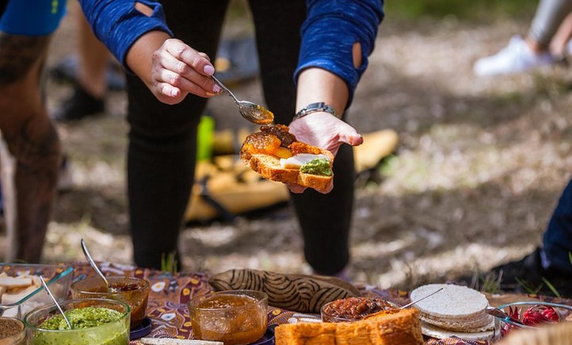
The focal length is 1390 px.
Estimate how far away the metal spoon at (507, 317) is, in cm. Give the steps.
Opposite edges: (486, 308), (523, 327)
Real span across the view ≈ 5.4 cm
Apparent span = √((523 − 486)² + (327 − 308)²) = 42 px
Depth = focal length × real span ÷ apparent span = 1390 × 5.4 ÷ 42 = 178.7 cm
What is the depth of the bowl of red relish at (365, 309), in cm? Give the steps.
Opposite edges: (321, 319), (399, 306)
Real span across the view ≈ 10.1 cm
Apparent span = √((399 − 321)² + (319 − 306)²) = 79 px
Depth = focal length × real span ÷ apparent span = 1390 × 10.1 ÷ 79 = 177.7 cm
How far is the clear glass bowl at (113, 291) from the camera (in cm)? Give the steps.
Opposite edges: (70, 292), (147, 305)
Real span across the view ≈ 10.4 cm
Apparent span = √((147 − 70)² + (305 − 292)²) = 78 px
Depth = focal length × real span ÷ apparent span = 1390 × 10.4 ÷ 78 = 185.3 cm
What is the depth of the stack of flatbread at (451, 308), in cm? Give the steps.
Opposite edges: (410, 301), (490, 305)
Real span across the view ≈ 10.5 cm
Apparent span = √((490 − 410)² + (305 − 301)²) = 80 px
Depth = focal length × real span ÷ apparent span = 1390 × 10.5 ÷ 80 = 182.4 cm
